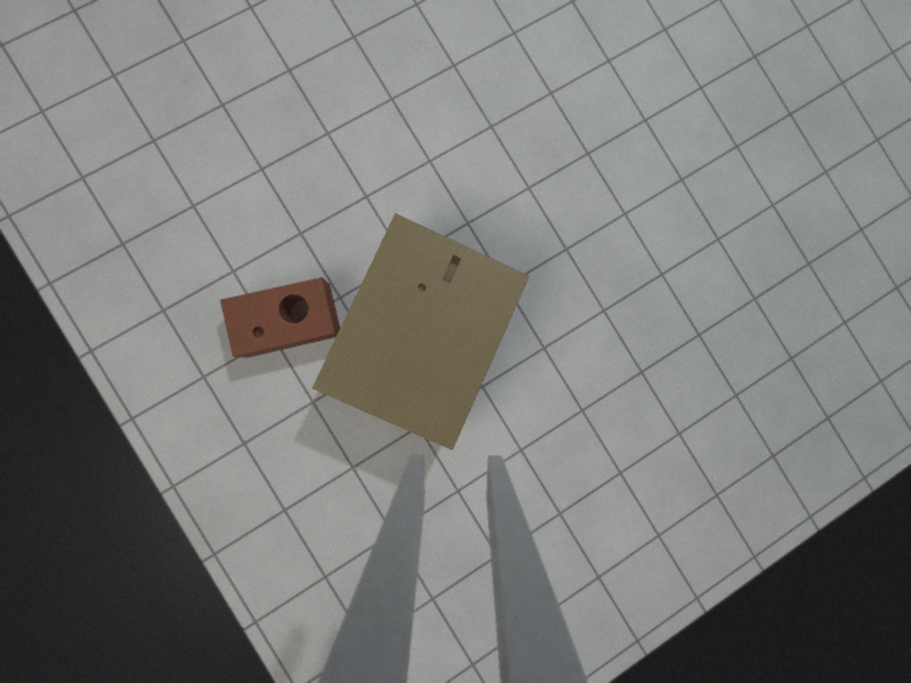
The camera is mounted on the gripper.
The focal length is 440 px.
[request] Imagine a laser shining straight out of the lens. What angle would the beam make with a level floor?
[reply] about 85 degrees
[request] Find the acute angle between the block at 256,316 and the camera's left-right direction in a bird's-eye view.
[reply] about 14 degrees
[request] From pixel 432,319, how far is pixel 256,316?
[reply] about 4 in
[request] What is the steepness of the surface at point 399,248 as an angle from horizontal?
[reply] about 0 degrees
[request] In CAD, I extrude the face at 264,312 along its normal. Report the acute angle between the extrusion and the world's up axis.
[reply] about 0 degrees
